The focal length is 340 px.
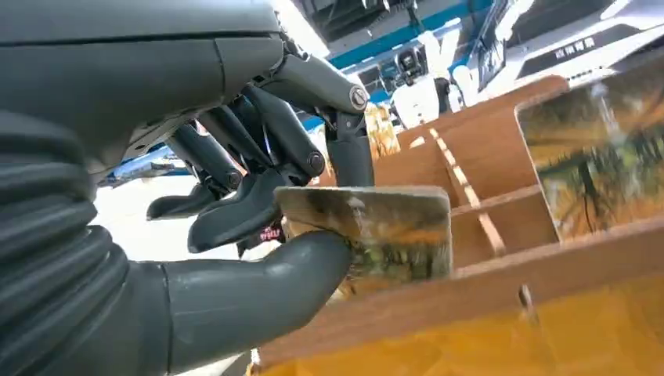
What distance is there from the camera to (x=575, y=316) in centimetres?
9.6

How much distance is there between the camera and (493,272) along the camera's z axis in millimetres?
99

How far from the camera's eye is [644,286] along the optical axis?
3.61 inches

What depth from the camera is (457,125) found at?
0.703ft

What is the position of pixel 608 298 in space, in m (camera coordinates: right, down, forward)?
(0.077, 0.031, 0.094)

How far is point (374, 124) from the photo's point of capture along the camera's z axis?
0.219 meters

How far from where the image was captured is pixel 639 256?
91 millimetres

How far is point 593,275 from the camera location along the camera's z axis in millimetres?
94

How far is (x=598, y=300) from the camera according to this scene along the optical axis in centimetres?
9.5

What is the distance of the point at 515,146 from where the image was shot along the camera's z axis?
0.209 metres

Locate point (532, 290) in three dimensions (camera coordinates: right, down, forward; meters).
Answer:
(0.058, 0.030, 0.098)

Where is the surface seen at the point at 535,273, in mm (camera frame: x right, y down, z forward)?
(57, 24, 97)
